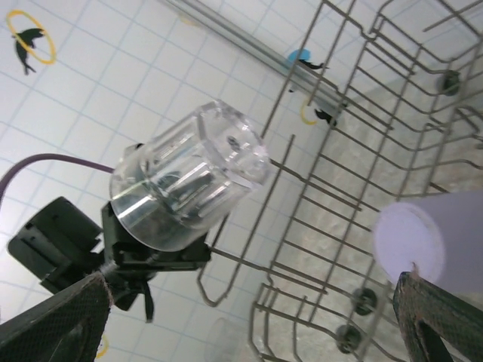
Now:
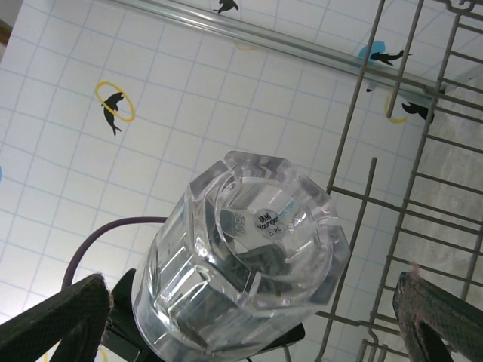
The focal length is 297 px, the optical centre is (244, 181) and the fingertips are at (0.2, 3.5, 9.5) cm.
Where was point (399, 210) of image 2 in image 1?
[304, 181]
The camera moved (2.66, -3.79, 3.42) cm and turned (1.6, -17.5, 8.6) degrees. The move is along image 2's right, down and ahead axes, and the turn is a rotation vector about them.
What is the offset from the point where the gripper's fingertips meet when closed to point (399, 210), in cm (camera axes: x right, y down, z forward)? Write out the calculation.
Same point in image 1: (304, 181)
Lens distortion: small
Without the rotation = (304, 181) rotated by (-1.6, 17.5, -8.6) degrees = (408, 172)
Parallax in y = 172 - 210 = -38 px
Pixels from centre = 172 - 181 = -9 px
Depth = (focal length × move down - pixels from centre × move ahead) / parallax = (297 × (-3.79) - (-9) × 3.42) / (-38) = (-1125.63 - (-30.78)) / (-38) = -1094.85 / (-38) = 28.8 cm
Right of the camera ≈ 15.2 cm
Down from the camera ≈ 2.8 cm
From the fingertips = (right, down, depth) - fingertips = (15.2, 2.8, 28.8) - (0.2, 3.5, 9.5) = (15.0, -0.7, 19.3) cm
Between the fingers? no
